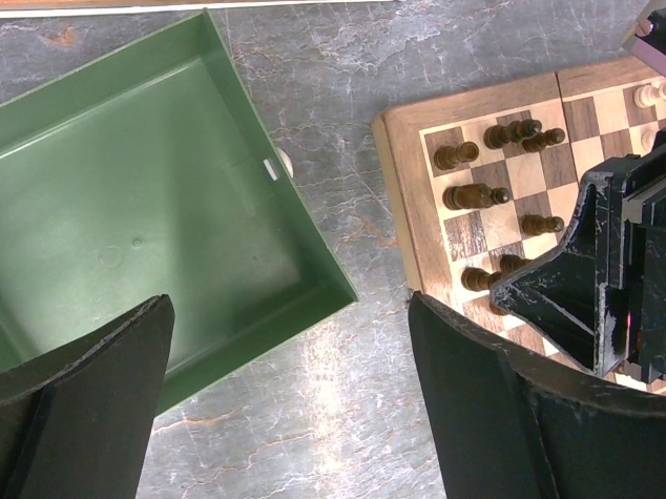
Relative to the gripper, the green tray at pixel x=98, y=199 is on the left.
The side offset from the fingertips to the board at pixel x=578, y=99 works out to 21.7 centimeters right.
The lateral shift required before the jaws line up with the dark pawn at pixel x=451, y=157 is 10.8 centimeters right.
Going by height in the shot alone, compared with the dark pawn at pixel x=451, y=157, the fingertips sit lower.
